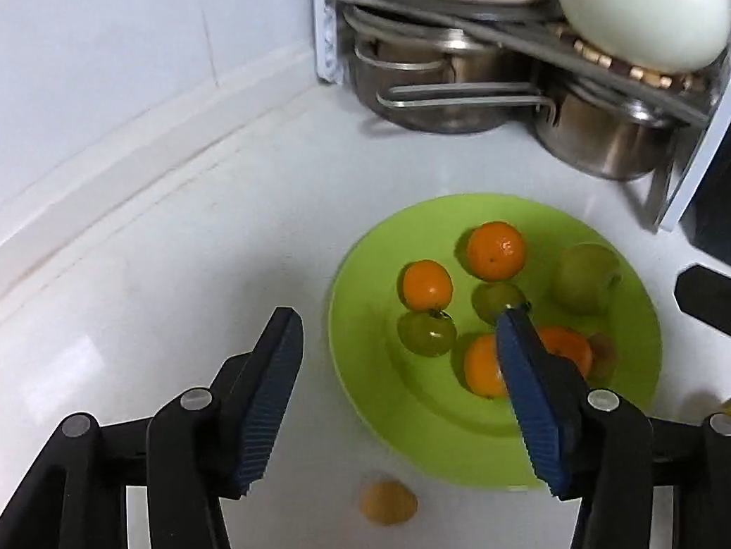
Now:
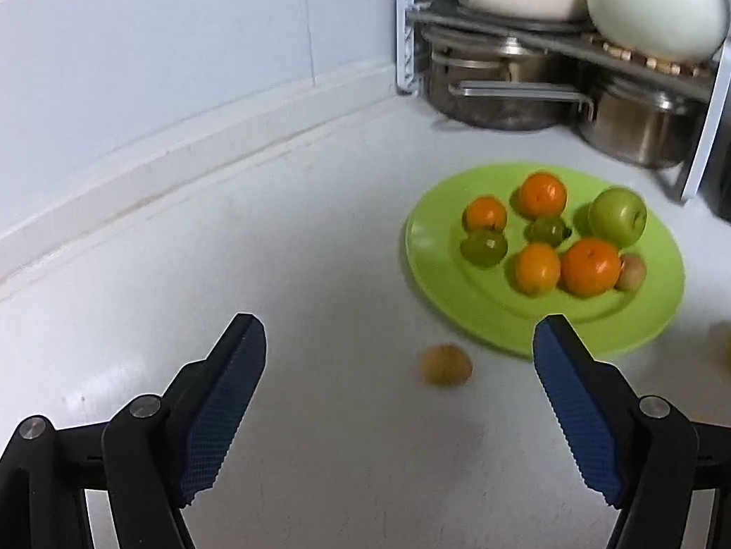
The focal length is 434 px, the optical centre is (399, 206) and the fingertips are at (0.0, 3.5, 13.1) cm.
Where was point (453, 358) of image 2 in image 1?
[395, 496]
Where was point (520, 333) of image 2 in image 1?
[472, 456]
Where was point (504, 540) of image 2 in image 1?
out of view
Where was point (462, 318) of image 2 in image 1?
[403, 438]
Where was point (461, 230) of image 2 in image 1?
[398, 302]
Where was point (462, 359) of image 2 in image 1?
[405, 496]
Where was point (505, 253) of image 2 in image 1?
[453, 338]
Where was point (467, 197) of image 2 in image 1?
[404, 255]
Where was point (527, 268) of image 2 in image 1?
[479, 370]
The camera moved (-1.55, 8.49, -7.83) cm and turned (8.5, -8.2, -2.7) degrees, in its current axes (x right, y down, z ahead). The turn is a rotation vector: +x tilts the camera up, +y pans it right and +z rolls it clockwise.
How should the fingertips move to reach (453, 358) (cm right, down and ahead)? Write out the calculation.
In image 1: (395, 496)
Lens distortion: too large to triangulate
Depth ~ 23.0 cm
Right of the camera ~ 3.0 cm
Down from the camera ~ 8.4 cm
Offset = (right, down, depth) - fingertips = (3.0, 8.4, 23.0) - (0.0, 3.5, 13.1) = (3.0, 4.9, 9.9) cm
If I closed now, would that point be between the fingertips? no
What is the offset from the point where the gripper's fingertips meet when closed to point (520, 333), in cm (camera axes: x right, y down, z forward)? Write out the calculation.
In image 1: (472, 456)
Lens distortion: too large to triangulate
Depth ~ 25.0 cm
Right of the camera ~ 7.4 cm
Down from the camera ~ 7.8 cm
Offset = (right, down, depth) - fingertips = (7.4, 7.8, 25.0) - (0.0, 3.5, 13.1) = (7.4, 4.3, 11.9) cm
If I closed now, would that point be between the fingertips? no
